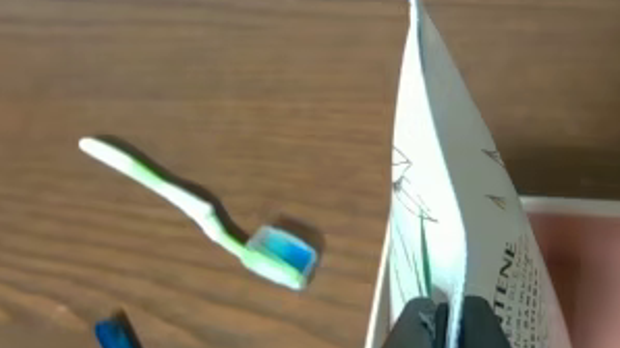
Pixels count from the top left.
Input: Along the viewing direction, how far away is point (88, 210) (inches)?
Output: About 17.4 in from the camera.
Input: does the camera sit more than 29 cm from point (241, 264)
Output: yes
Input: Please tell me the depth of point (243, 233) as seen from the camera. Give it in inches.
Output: The camera is 15.2 in from point (243, 233).
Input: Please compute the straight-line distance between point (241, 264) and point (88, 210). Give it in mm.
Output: Roughly 117 mm in a straight line.
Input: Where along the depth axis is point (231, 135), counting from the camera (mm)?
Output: The depth is 413 mm.
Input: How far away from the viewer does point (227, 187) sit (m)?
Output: It's roughly 0.401 m from the lens.
